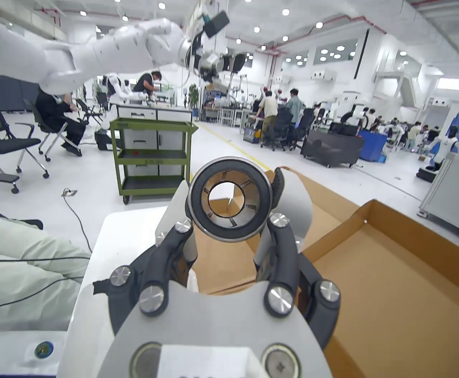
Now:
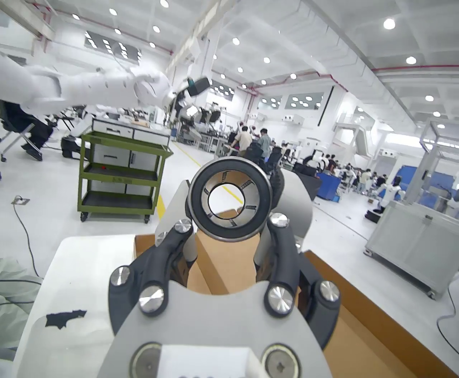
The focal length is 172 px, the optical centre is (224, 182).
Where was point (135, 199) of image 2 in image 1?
[168, 180]
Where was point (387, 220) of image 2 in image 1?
[444, 177]
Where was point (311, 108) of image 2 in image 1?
[344, 60]
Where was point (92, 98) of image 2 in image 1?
[106, 65]
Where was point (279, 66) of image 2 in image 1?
[301, 16]
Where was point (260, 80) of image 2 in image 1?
[281, 37]
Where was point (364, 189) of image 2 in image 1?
[414, 145]
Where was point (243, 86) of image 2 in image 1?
[262, 48]
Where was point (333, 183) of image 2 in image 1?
[378, 141]
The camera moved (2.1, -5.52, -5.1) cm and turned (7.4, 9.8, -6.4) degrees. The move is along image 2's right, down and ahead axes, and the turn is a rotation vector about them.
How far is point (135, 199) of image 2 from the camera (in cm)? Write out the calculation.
Match in image 1: (168, 180)
Lens distortion: small
Corrected for the turn = (168, 180) rotated by (-7.4, -9.8, 6.4) degrees = (132, 195)
Disparity in y = 195 - 199 = -4 px, too small to triangulate
Depth ≈ 173.0 cm
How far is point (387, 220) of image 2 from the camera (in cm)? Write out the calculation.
Match in image 1: (444, 177)
Lens distortion: too large to triangulate
Depth ≈ 218.9 cm
